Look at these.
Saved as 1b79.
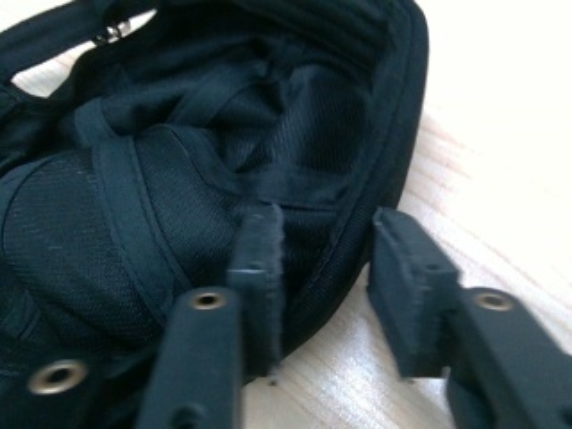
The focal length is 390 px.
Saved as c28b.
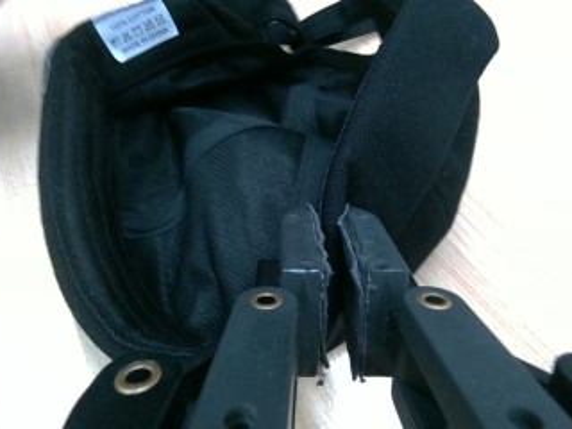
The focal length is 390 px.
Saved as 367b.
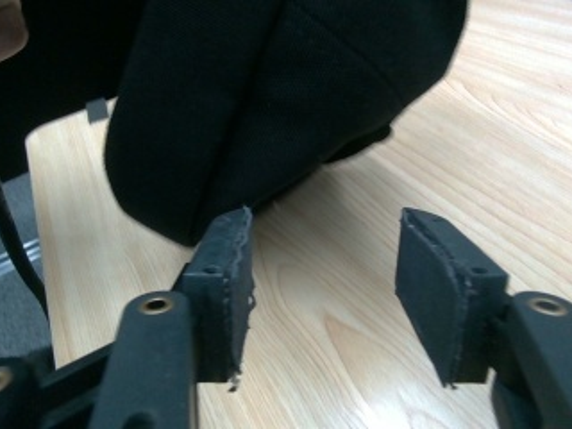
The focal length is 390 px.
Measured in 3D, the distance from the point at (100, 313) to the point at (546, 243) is 24.8cm.
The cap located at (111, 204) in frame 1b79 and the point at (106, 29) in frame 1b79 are 11.5cm apart.
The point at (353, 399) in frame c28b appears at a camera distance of 13.0cm.
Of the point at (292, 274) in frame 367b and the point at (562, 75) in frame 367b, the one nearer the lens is the point at (292, 274) in frame 367b.
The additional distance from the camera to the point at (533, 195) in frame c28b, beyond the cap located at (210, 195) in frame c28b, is 4.1cm.
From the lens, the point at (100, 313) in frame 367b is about 21.9cm away.
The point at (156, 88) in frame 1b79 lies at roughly 15.1cm from the camera.
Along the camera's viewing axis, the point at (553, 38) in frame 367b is 37.7cm out.
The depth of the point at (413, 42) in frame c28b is 9.7cm.
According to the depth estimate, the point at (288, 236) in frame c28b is 9.0cm from the camera.
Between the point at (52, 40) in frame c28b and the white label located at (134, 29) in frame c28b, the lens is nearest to the white label located at (134, 29) in frame c28b.
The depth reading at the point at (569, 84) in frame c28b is 22.9cm.
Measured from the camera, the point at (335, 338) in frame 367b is 18.7cm away.
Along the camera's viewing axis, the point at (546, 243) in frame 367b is 20.7cm out.
